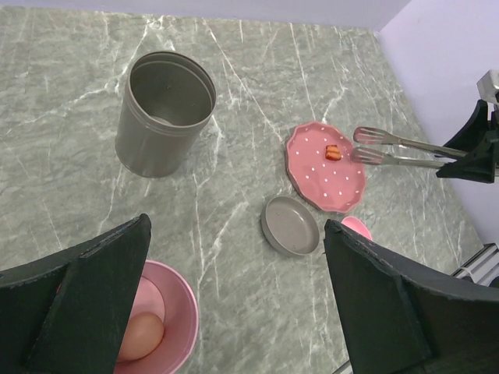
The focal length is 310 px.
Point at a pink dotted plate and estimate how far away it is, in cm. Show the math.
Pixel: (331, 185)
Endpoints: (302, 124), (346, 212)
Apparent span = sqrt((346 - 302)**2 + (212 - 124)**2) = 98 px
Physical span ~ 19.6 cm
Distance from the camera = focal length * physical span / apparent span = 310 * 19.6 / 98 = 62.0 cm
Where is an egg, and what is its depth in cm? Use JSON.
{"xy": [144, 331], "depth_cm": 35.8}
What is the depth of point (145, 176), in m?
0.458
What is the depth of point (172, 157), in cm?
41.1
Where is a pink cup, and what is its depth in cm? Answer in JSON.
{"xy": [172, 298], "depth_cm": 36.1}
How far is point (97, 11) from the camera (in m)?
0.516
